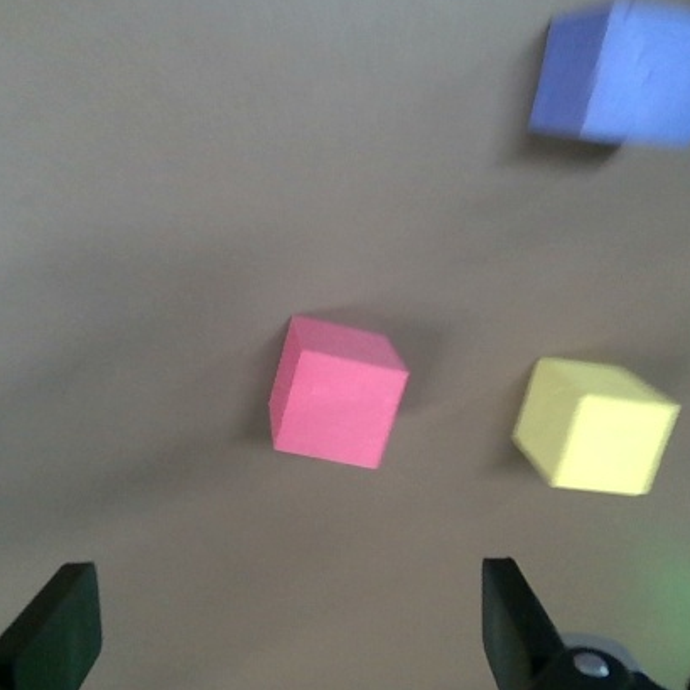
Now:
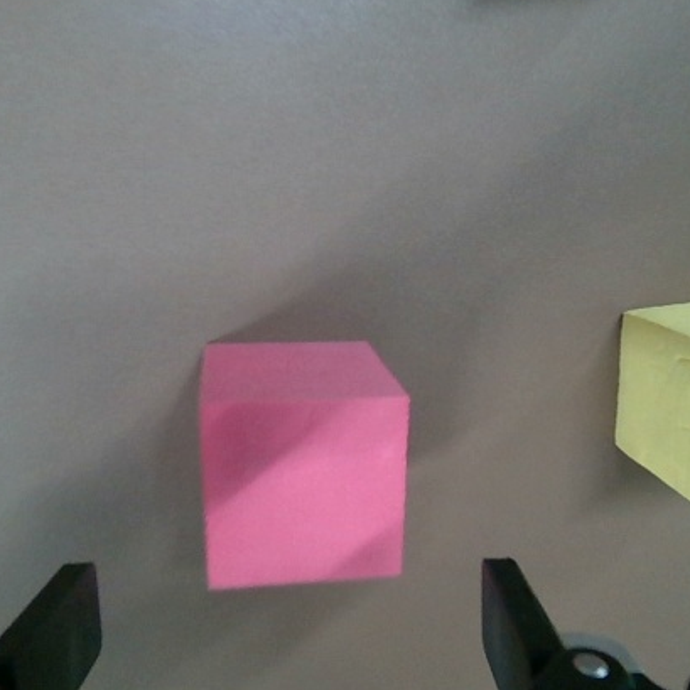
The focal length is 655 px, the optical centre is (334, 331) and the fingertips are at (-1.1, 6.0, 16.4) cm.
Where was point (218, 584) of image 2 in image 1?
[280, 448]
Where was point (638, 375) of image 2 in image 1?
[536, 396]
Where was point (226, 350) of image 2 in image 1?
[306, 321]
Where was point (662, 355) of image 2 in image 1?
[551, 387]
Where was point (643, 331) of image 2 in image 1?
[547, 371]
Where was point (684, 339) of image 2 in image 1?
[564, 381]
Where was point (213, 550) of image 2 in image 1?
[282, 429]
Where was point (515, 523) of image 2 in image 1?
[444, 466]
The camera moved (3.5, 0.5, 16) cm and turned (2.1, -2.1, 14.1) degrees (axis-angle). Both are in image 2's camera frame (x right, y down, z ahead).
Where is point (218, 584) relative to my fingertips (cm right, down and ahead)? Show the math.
Match in image 1: (280, 448)
Lens distortion: small
With the camera's turn undone = (280, 448) rotated by (-2.1, 2.1, -14.1) degrees = (337, 479)
Shift in x = 337 - 218 = 119 px
Pixels from centre = 337 - 334 = 3 px
Depth = (focal length * move right - pixels from centre * move ahead) / shift = (655 * 3.5 - 3 * 16) / 119 = (2292.5 - 48) / 119 = 2244.5 / 119 = 18.9 cm
Right of the camera = (x - centre x) * depth / focal length = (218 - 334) * 18.9 / 655 = -3.3 cm
Down from the camera = (y - centre y) * depth / focal length = (584 - 331) * 18.9 / 655 = 7.3 cm
Offset = (right, down, depth) - fingertips = (-3.3, 7.3, 18.9) - (-1.1, 6.0, 16.4) = (-2.2, 1.3, 2.5) cm
Between the fingers? no
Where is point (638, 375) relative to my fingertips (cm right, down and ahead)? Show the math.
Match in image 1: (536, 396)
Lens distortion: small
With the camera's turn undone = (536, 396) rotated by (-2.1, 2.1, -14.1) degrees = (576, 366)
Shift in x = 576 - 638 = -62 px
Pixels from centre = 576 - 334 = 242 px
Depth = (focal length * move right - pixels from centre * move ahead) / shift = (655 * 3.5 - 242 * 16) / (-62) = (2292.5 - 3872) / (-62) = -1579.5 / (-62) = 25.5 cm
Right of the camera = (x - centre x) * depth / focal length = (638 - 334) * 25.5 / 655 = 11.8 cm
Down from the camera = (y - centre y) * depth / focal length = (375 - 331) * 25.5 / 655 = 1.7 cm
Offset = (right, down, depth) - fingertips = (11.8, 1.7, 25.5) - (-1.1, 6.0, 16.4) = (12.9, -4.3, 9.1) cm
Between the fingers? no
